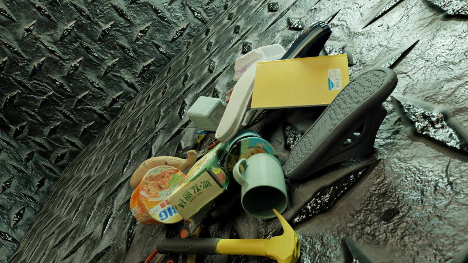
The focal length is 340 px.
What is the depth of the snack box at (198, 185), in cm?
77.1
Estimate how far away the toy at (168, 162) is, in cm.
98.5
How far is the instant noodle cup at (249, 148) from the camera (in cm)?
74.9
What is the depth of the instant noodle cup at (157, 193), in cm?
88.5
